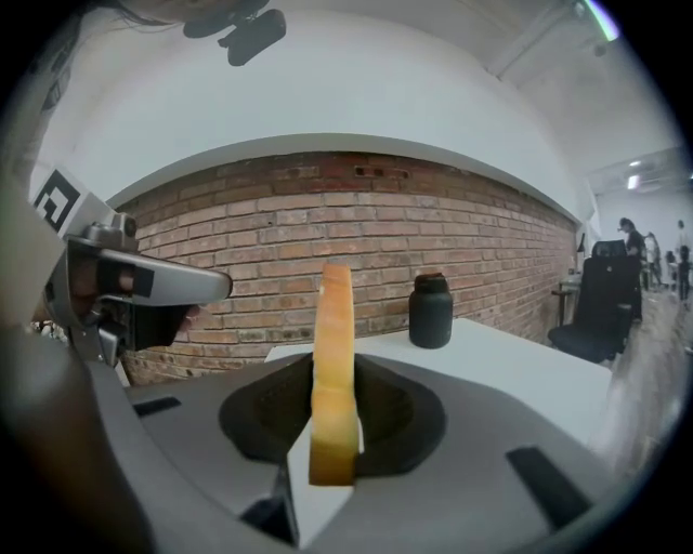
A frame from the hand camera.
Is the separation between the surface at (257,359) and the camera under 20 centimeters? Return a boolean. False
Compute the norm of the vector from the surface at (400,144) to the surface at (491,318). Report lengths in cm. About 91.7 centimeters.
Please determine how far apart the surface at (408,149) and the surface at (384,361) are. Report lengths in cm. About 67.4 centimeters.
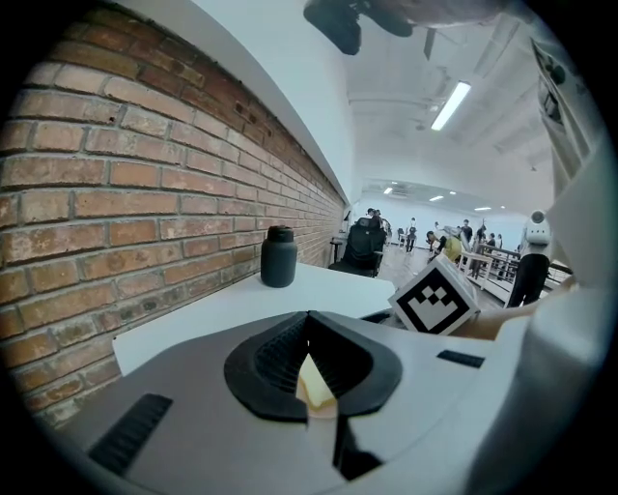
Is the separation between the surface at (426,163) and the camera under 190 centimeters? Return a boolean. False
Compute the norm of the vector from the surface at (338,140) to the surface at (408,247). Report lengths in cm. About 486.7 centimeters.
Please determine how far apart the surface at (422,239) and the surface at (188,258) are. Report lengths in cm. About 588.6 centimeters.
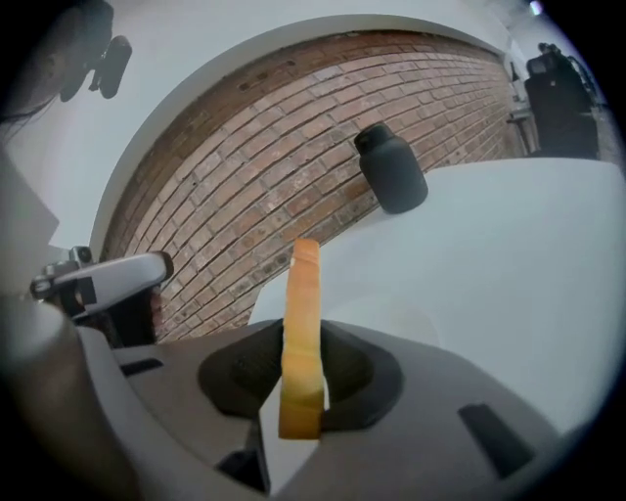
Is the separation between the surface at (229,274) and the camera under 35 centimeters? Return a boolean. False
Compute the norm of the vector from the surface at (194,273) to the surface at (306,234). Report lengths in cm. About 45.9 centimeters.
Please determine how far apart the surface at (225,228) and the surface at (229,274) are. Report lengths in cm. About 16.8 centimeters.
